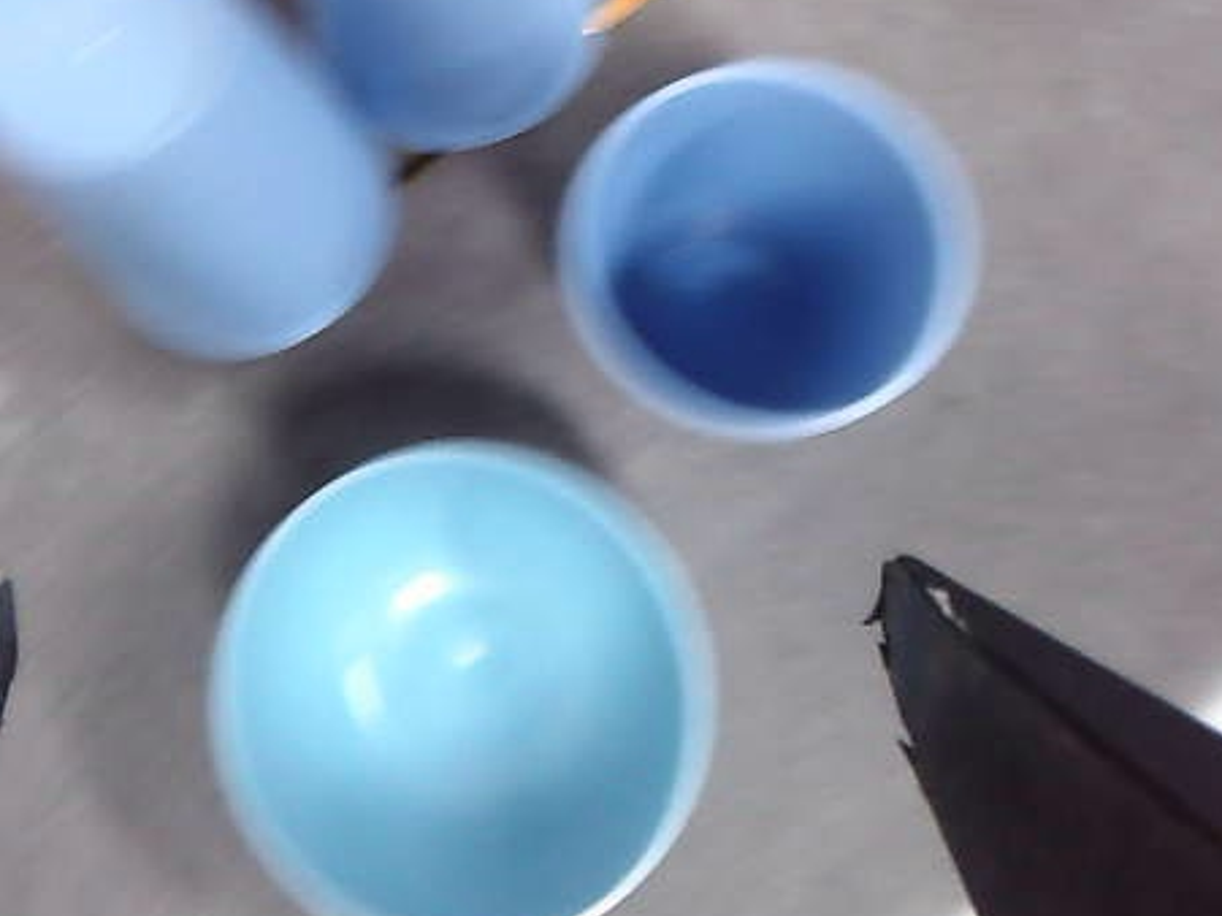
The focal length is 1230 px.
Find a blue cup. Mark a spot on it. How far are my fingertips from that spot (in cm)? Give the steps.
Where the fingertips would meet: pixel (460, 603), depth ≈ 12.3 cm
Blue cup: pixel (464, 684), depth ≈ 34.7 cm
Forward = object depth - fingertip depth = 34.7 - 12.3 = 22.4 cm
Right of the fingertips ≈ 0.3 cm
Down from the fingertips ≈ 7.7 cm
Total distance = √(forward² + right² + down²) = √(22.4² + 0.3² + 7.7²) = 23.7 cm
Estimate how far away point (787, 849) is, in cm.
33.9
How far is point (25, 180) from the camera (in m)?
0.25
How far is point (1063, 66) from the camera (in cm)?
37.7
